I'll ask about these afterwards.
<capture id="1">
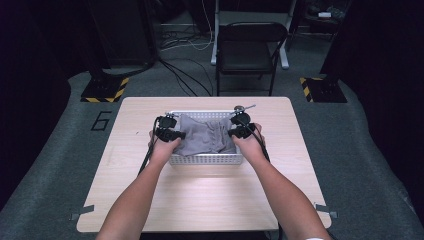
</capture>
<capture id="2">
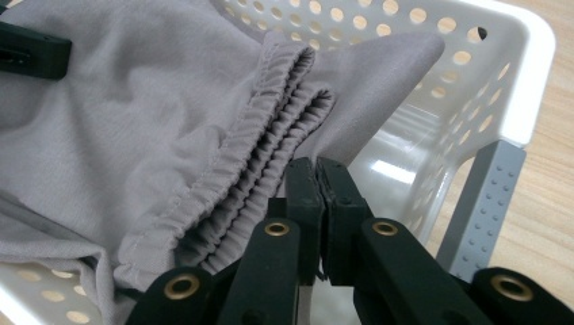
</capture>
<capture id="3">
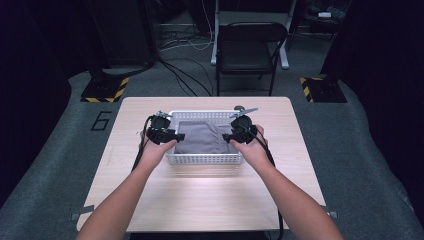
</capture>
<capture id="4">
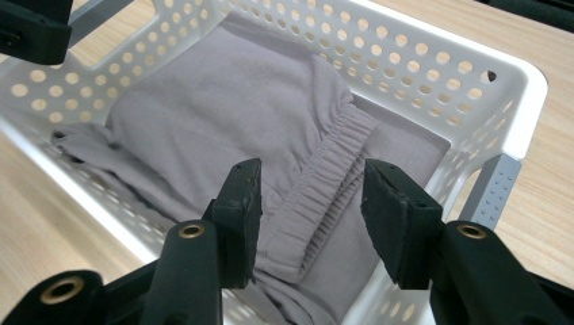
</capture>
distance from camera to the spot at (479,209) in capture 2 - 0.10 metres
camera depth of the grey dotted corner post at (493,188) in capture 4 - 0.14 metres
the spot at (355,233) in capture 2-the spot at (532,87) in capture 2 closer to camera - the spot at (355,233) in capture 2
